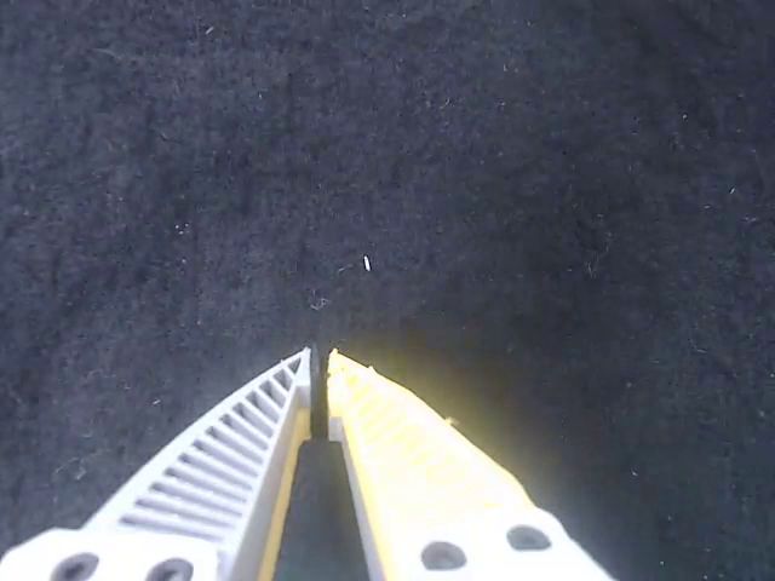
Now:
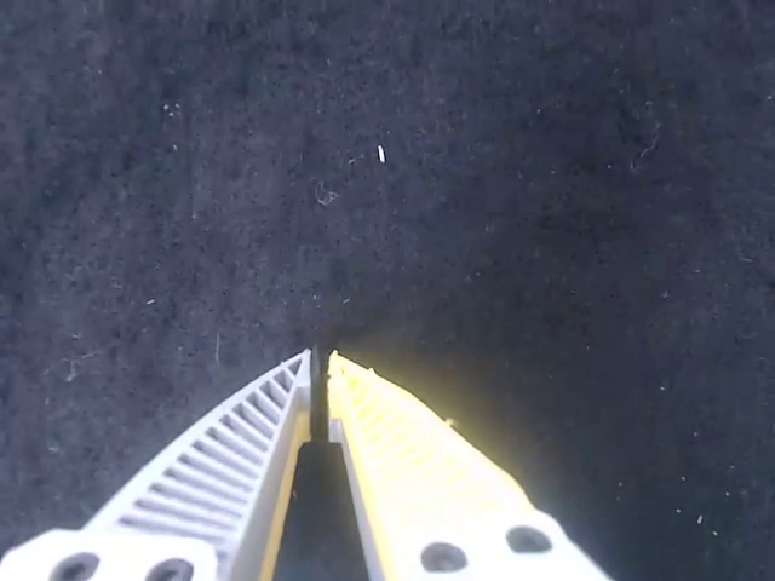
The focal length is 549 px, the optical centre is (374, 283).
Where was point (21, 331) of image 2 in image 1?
[36, 432]
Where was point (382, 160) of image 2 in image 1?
[367, 269]
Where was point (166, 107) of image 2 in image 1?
[177, 226]
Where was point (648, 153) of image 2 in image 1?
[603, 257]
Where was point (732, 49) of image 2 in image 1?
[670, 166]
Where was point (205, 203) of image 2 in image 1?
[210, 311]
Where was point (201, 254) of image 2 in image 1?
[205, 357]
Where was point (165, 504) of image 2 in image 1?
on the gripper
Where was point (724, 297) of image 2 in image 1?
[683, 385]
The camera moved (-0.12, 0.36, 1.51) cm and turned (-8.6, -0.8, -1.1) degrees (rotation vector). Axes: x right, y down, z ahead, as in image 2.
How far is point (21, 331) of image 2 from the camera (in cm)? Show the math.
Same point in image 1: (36, 432)
Lens distortion: small
Without the rotation = (36, 432) rotated by (8.6, 0.8, 1.1) degrees = (54, 339)
Disparity in x = 54 − 21 = 33 px
Pixels from centre = 54 − 374 = -320 px
Depth = (focal length × move right − pixels from centre × move ahead) ÷ disparity = (549 × (-0.12) − (-320) × 1.51) ÷ 33 = (-65.88 − (-483.2)) ÷ 33 = 417.32 ÷ 33 = 12.6 cm
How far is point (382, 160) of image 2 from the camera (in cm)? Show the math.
Same point in image 1: (367, 269)
Lens distortion: small
Without the rotation = (367, 269) rotated by (8.6, 0.8, 1.1) degrees = (376, 186)
Disparity in y = 186 − 160 = 26 px
Pixels from centre = 186 − 283 = -97 px
Depth = (focal length × move down − pixels from centre × move ahead) ÷ disparity = (549 × 0.36 − (-97) × 1.51) ÷ 26 = (197.64 − (-146.47)) ÷ 26 = 344.11 ÷ 26 = 13.2 cm
